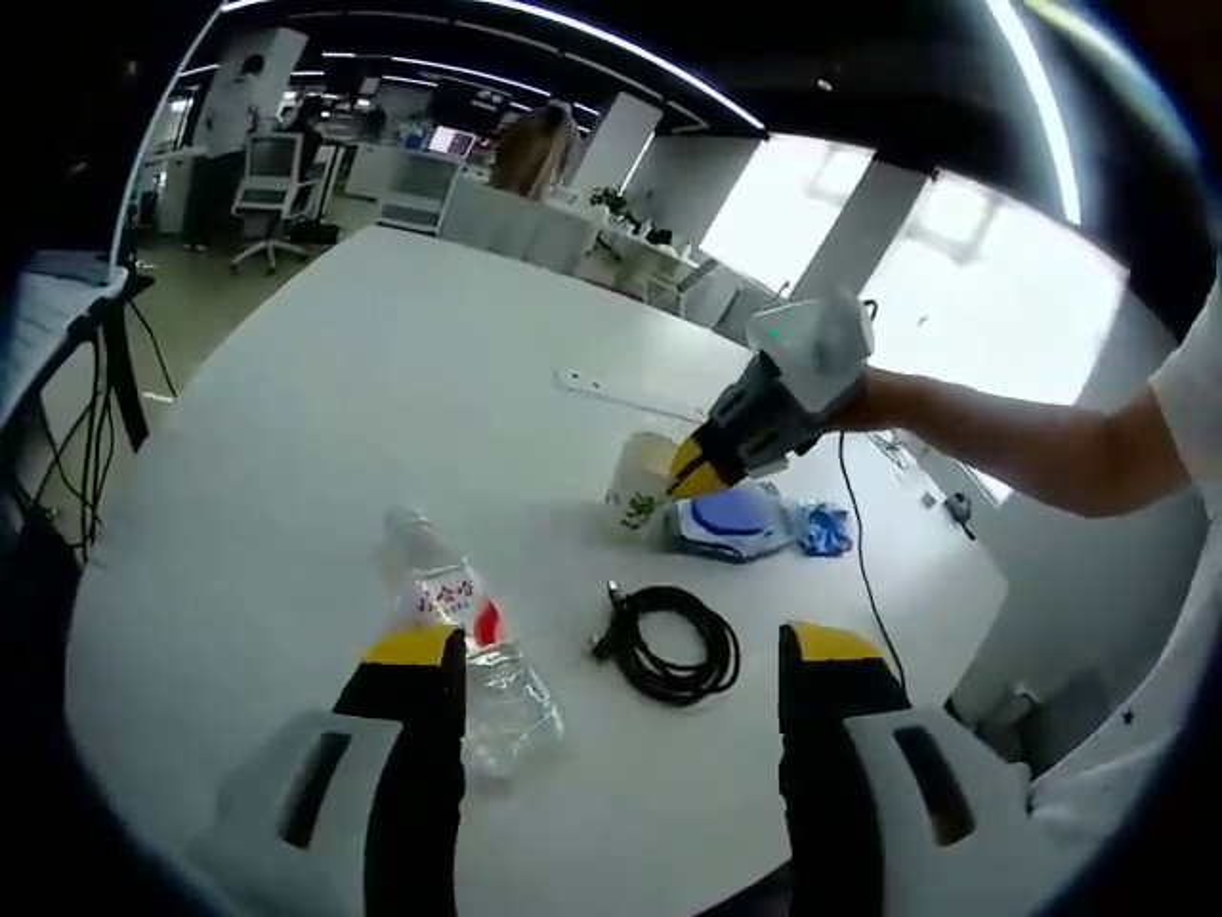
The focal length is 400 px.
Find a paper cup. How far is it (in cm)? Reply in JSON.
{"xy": [638, 497], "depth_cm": 33.3}
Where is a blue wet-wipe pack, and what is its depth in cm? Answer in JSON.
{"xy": [825, 535], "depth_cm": 52.6}
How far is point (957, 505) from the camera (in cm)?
122.3
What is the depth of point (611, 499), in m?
0.354
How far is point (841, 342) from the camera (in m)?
0.209
